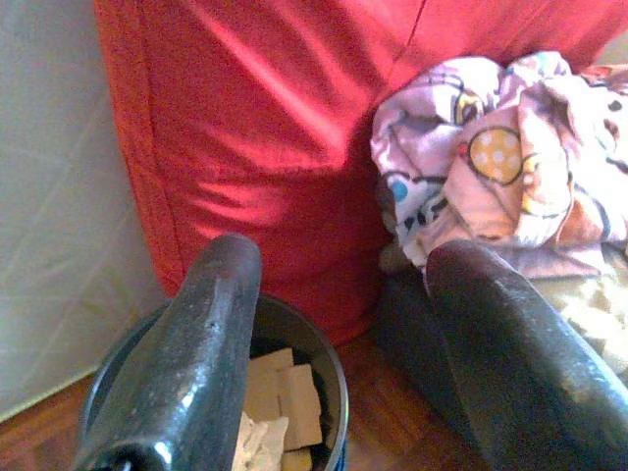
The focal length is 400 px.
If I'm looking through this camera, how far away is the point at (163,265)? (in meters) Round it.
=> 0.53 meters.
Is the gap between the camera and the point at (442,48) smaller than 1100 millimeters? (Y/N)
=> Y.
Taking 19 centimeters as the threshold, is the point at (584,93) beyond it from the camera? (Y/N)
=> Y.
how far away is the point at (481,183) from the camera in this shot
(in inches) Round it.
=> 17 inches.
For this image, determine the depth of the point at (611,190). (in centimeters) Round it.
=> 43 centimeters.
